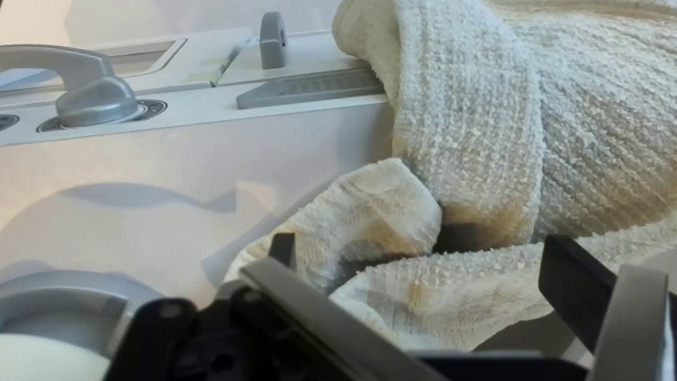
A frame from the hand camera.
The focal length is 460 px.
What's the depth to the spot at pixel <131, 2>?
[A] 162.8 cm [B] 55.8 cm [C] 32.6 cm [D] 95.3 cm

[B] 55.8 cm

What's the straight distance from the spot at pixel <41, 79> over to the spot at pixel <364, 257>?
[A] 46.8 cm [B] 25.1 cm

[B] 25.1 cm

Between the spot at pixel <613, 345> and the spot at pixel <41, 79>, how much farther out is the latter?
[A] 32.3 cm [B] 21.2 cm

[B] 21.2 cm

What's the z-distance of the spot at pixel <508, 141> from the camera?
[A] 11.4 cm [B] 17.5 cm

[B] 17.5 cm

